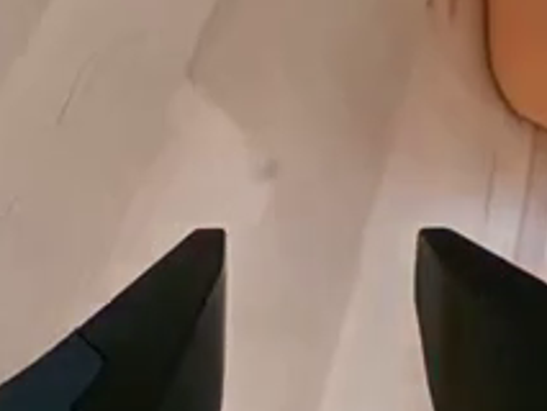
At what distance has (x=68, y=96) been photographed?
8.65 inches

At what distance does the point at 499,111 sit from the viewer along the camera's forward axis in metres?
0.39

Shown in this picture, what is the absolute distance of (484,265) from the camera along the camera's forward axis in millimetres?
93

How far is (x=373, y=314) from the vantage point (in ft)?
1.00

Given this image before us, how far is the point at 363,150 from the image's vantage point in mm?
310

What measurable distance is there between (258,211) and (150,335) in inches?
7.61

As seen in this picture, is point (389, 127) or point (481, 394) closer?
point (481, 394)

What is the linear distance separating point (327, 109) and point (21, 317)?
138 mm

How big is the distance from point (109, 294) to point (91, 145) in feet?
0.13

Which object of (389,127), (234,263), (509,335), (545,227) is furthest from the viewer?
(545,227)

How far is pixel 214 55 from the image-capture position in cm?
26.0

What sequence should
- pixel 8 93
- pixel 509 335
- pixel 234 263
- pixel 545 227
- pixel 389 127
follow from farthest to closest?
pixel 545 227 → pixel 389 127 → pixel 234 263 → pixel 8 93 → pixel 509 335

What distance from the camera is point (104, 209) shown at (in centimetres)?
22.5

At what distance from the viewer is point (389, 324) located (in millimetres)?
309

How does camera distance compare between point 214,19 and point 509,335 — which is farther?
point 214,19

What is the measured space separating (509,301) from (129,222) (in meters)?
0.16

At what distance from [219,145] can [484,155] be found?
0.520ft

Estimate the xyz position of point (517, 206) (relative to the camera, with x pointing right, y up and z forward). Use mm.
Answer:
(111, 0, 387)

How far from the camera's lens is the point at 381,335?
1.000ft

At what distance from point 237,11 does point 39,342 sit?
0.12 meters

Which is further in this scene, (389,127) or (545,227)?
(545,227)

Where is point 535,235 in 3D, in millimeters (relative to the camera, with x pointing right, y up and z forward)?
(122, -13, 396)

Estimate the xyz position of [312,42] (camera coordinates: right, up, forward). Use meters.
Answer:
(0.014, 0.059, 0.296)
